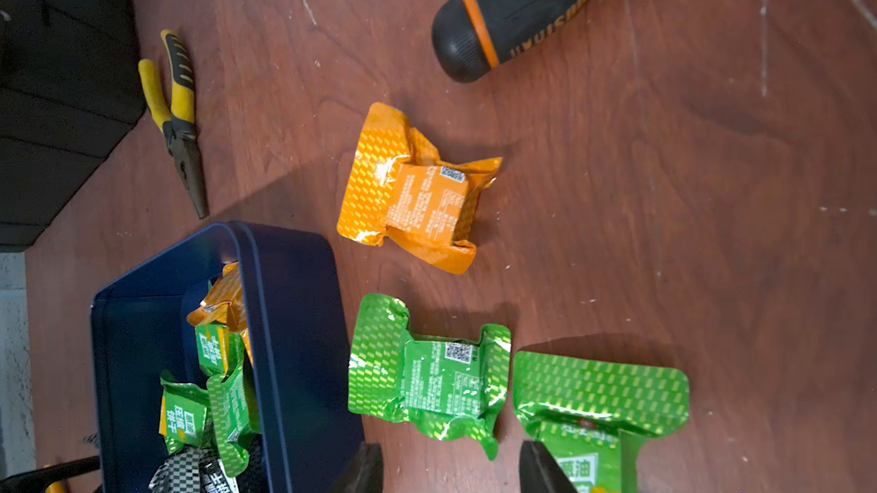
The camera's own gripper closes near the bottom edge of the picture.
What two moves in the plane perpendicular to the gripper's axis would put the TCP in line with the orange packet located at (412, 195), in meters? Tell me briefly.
Move the gripper 0.024 m left and 0.049 m up.
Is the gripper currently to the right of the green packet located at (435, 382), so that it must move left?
yes
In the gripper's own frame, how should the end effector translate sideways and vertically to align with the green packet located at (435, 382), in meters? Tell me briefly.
It's 0.012 m left and 0.024 m down.
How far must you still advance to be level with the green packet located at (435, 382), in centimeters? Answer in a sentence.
The remaining forward travel before the fingers are even with the green packet located at (435, 382) is 5.7 cm.
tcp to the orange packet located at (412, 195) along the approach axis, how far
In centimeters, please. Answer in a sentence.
Along the gripper's pointing direction, the orange packet located at (412, 195) lies ahead of the fingertips by 10.1 cm.
